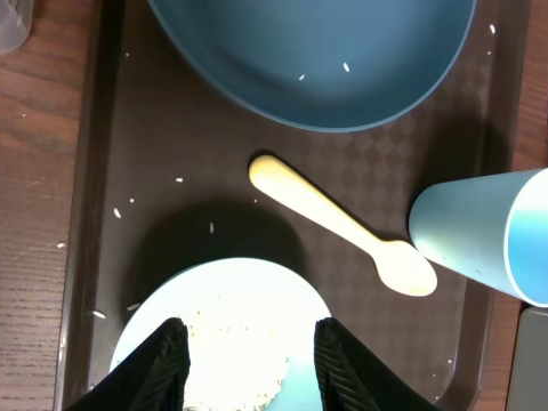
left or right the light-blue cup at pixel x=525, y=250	right
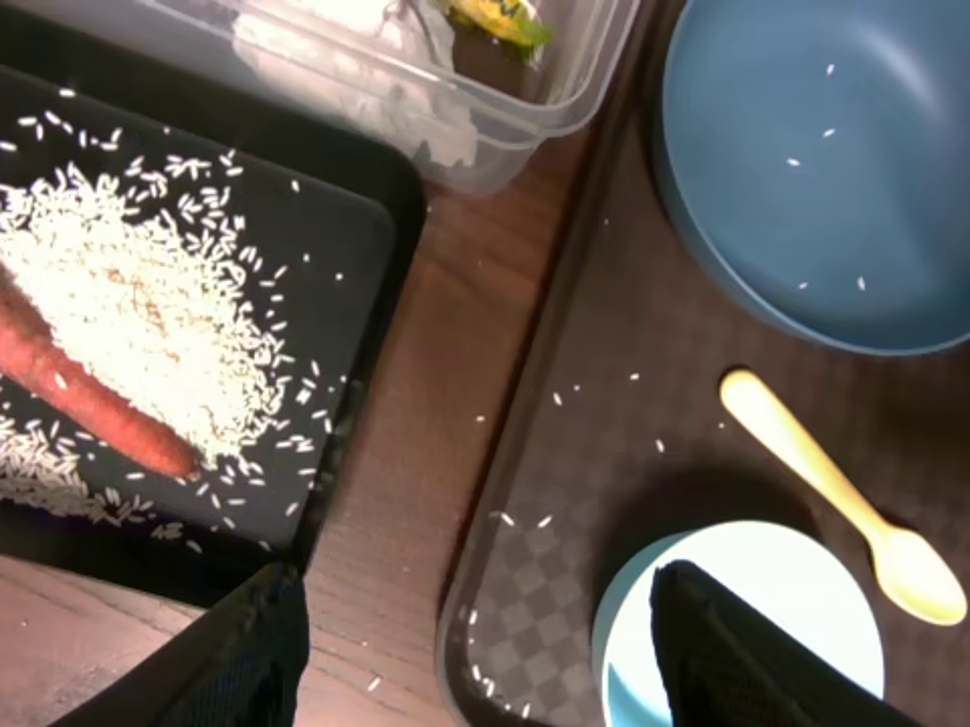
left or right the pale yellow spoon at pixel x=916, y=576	right
